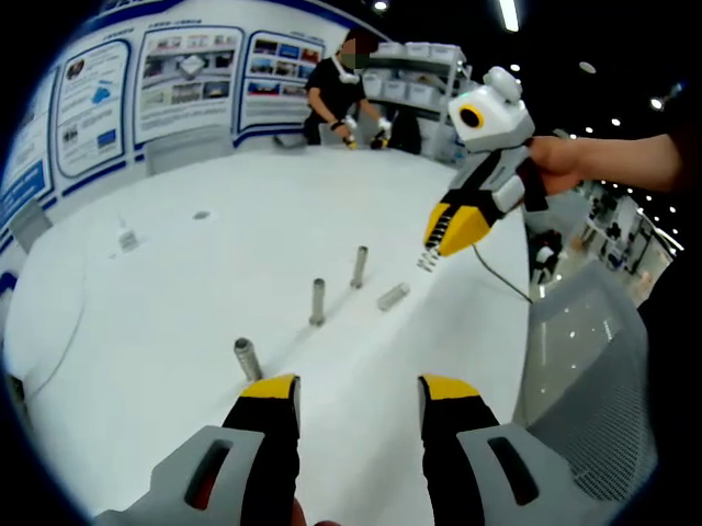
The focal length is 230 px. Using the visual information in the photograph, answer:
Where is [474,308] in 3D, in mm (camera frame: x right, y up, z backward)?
(173, -58, -304)

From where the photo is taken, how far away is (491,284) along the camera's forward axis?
0.360 metres

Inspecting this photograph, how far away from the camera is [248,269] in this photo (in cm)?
29.5

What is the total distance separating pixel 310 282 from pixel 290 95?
2497 mm

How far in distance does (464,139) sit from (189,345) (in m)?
0.359

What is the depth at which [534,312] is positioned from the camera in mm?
312

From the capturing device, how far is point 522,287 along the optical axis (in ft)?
1.215

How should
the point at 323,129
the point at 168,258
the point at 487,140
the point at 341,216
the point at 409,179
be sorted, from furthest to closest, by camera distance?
1. the point at 323,129
2. the point at 409,179
3. the point at 341,216
4. the point at 168,258
5. the point at 487,140

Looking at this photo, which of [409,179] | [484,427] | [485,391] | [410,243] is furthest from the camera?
[409,179]

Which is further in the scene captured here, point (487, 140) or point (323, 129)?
point (323, 129)

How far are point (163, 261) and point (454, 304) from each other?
17.37 inches

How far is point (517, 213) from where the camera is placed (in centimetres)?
85.6

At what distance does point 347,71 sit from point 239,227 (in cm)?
146.7

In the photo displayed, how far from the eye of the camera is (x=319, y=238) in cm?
38.5

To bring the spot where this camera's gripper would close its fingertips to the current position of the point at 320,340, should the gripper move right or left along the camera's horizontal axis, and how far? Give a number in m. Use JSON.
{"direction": "left", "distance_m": 0.039}

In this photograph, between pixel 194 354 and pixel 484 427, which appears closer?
pixel 484 427

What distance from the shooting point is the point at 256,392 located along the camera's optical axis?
0.273 ft

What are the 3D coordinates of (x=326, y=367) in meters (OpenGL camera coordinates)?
(-0.027, -0.094, -0.205)

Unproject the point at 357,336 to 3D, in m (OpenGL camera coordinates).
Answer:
(0.002, -0.073, -0.240)

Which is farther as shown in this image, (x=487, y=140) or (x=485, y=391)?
(x=485, y=391)

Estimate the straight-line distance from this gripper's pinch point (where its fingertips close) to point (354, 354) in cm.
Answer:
11.0

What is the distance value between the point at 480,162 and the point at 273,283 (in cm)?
27.8

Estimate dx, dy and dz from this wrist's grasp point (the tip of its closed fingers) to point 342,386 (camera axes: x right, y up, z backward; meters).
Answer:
(-0.015, -0.048, -0.077)

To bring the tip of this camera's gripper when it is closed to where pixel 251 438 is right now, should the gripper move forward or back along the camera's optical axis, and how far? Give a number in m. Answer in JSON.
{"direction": "back", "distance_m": 0.061}

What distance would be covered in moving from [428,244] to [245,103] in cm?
232.5

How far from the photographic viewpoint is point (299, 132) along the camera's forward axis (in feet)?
7.496

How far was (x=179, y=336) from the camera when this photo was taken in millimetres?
189
